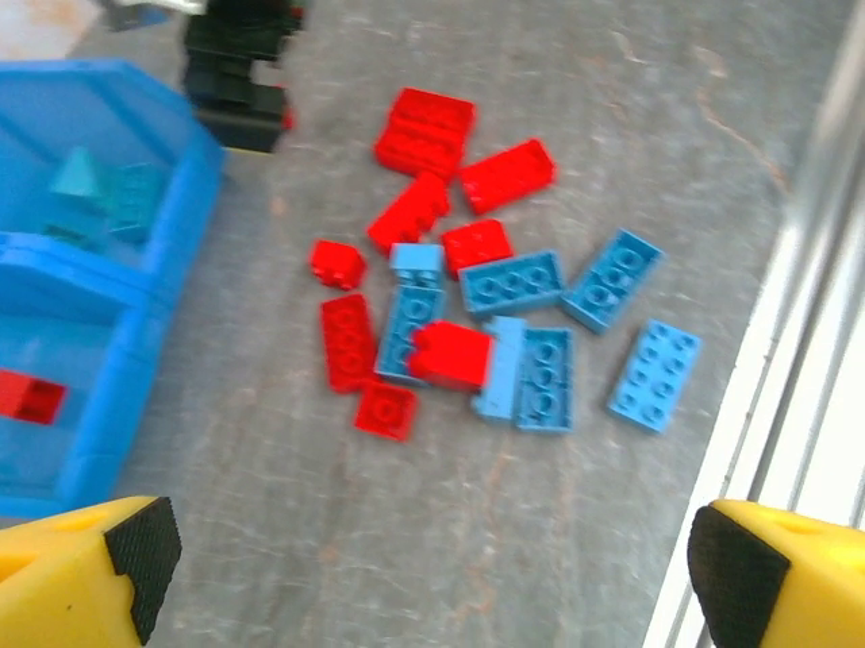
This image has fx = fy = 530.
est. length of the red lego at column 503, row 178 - 6.5 centimeters
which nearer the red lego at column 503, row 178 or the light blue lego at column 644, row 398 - the light blue lego
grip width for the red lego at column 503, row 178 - 3.6 centimeters
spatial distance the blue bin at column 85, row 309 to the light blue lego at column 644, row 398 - 39.4 centimeters
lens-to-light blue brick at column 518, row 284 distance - 35.8 centimeters
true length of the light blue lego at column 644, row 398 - 6.3 centimeters
